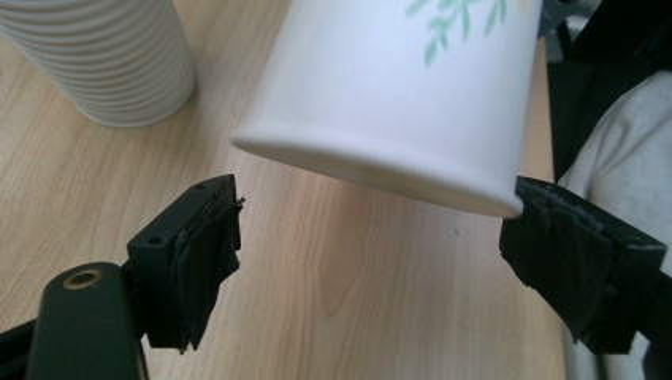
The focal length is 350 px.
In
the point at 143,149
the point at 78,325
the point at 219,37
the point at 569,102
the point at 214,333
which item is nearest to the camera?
the point at 78,325

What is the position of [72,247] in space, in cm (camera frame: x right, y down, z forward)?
(-13.2, 2.9, 17.0)

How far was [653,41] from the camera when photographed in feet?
0.815

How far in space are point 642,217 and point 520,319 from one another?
0.265ft

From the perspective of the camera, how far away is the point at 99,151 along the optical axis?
190mm

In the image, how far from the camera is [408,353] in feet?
0.565

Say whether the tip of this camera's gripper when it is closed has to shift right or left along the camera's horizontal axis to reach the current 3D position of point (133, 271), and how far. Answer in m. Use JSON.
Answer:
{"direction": "left", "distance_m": 0.048}

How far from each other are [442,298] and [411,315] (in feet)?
0.067

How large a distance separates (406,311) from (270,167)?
0.358 ft

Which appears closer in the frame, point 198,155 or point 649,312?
point 649,312

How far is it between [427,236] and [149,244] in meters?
0.160

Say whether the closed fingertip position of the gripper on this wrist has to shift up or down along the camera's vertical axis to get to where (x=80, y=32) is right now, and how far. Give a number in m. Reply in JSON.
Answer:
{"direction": "up", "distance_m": 0.066}

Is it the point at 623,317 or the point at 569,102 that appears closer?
the point at 623,317

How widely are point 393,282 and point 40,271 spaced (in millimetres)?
175

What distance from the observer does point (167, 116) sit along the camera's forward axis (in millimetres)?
202

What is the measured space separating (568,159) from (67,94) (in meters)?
0.314

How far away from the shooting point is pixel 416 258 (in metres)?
0.191

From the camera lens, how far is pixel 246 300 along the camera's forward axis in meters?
0.172

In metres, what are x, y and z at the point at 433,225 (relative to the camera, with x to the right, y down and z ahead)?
(0.056, 0.020, 0.199)

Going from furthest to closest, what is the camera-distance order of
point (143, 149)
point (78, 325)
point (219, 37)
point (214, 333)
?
point (219, 37) → point (143, 149) → point (214, 333) → point (78, 325)

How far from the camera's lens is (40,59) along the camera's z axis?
153 millimetres

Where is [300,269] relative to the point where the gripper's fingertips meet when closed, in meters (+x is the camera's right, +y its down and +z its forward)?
(-0.029, 0.040, 0.069)

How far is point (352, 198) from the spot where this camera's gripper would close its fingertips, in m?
0.088

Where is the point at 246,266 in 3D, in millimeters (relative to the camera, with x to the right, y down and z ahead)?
(-46, 40, 178)

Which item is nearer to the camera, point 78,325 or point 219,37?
point 78,325

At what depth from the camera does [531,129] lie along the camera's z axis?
23.5 cm

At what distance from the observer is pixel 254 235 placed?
184 millimetres
